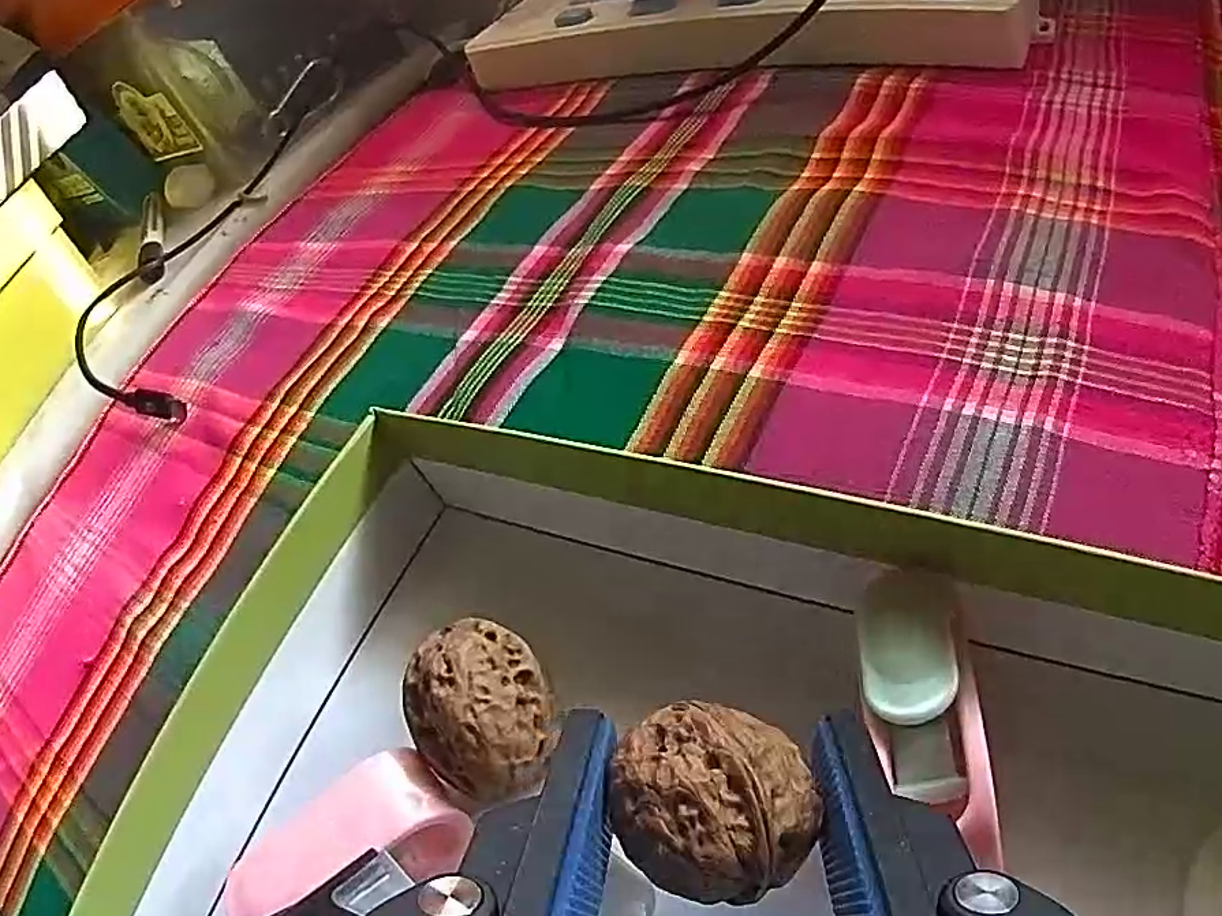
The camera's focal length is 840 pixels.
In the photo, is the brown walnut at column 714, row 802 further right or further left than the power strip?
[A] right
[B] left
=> B
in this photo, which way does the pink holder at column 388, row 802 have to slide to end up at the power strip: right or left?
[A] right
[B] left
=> A
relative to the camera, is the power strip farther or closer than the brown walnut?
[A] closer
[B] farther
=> B
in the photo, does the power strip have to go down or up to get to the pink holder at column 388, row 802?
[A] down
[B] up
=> A
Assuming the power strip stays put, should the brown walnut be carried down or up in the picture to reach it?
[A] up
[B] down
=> A
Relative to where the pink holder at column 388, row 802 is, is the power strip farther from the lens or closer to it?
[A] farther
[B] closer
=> A
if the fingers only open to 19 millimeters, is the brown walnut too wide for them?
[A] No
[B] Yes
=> B
